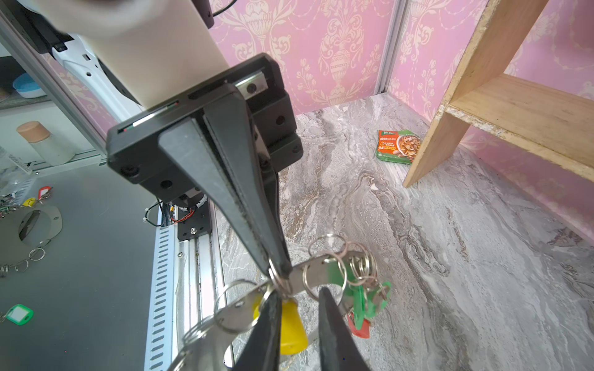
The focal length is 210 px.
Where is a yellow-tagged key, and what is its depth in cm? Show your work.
Location: (295, 329)
Endpoints: (293, 354), (295, 300)
Apparent span = √((295 - 293)² + (354 - 300)²) = 54 px
Real span ≈ 2.8 cm
Depth = focal length · real span / apparent span = 210 · 2.8 / 54 = 10.9 cm
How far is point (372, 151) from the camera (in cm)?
61.8
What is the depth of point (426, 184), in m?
0.532
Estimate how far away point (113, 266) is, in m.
0.424
